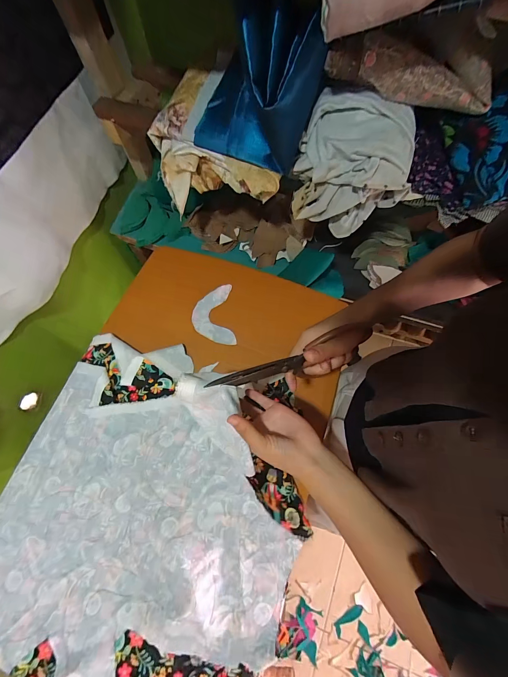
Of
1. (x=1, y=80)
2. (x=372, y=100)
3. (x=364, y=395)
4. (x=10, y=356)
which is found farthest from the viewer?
(x=10, y=356)

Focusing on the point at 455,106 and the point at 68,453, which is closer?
the point at 455,106

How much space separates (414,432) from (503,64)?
23.40 inches

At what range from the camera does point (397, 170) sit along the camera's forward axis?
45.4cm

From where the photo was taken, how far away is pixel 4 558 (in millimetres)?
461

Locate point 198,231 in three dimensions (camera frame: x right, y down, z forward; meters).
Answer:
(-0.148, -0.287, 0.778)

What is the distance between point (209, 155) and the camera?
0.52 m

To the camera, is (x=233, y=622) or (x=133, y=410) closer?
(x=233, y=622)

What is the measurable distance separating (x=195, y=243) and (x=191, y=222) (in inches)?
2.30

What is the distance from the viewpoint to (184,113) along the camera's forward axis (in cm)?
50.6

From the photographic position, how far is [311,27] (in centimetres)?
37.1

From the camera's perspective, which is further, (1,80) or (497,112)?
(1,80)

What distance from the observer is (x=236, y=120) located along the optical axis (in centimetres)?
48.9

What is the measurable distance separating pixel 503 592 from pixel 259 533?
1.188ft

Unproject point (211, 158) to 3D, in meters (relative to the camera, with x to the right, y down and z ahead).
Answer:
(-0.075, -0.324, 0.521)

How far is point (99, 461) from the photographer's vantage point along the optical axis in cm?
50.0

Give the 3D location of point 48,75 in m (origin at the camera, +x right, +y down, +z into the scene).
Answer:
(-0.405, -0.519, 0.574)

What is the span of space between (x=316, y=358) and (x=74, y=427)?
47.9 centimetres

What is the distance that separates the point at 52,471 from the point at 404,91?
830 mm

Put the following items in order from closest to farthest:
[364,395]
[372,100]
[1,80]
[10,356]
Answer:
[364,395] < [372,100] < [1,80] < [10,356]

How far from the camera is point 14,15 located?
1.605ft

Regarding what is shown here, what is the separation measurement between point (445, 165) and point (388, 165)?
0.10 metres

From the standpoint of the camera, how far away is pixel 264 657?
1.309ft
